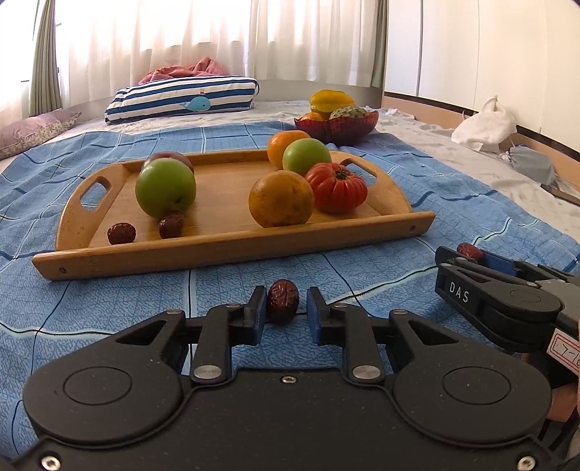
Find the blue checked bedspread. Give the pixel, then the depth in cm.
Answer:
[363, 261], 21.6 cm

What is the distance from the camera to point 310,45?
4.830 ft

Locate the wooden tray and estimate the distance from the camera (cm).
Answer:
[232,250], 19.7 cm

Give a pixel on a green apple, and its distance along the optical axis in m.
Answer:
(166,187), 0.217 m

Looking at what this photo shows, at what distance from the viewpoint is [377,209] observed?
0.287 meters

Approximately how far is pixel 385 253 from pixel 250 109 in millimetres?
1090

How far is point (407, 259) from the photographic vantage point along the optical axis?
217 mm

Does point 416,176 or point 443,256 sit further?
point 416,176

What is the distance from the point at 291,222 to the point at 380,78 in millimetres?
1866

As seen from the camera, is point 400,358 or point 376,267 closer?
point 400,358

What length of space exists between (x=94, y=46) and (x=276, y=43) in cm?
119.6

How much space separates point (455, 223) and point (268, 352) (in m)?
0.244

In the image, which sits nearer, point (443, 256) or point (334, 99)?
point (443, 256)

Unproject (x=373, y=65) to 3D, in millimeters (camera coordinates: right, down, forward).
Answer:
(601, -1171, 1617)

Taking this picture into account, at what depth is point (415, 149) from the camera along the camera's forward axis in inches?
22.87

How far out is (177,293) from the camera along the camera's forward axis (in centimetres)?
17.2

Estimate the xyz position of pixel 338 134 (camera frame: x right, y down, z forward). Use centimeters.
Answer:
(11.2, -21.8, 59.5)

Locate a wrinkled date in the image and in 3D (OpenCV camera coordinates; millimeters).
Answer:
[283,300], at (-3, 39, 146)

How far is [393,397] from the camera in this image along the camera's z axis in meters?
0.049

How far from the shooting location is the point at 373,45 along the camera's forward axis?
60.62 inches

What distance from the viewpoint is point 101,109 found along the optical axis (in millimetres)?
1282
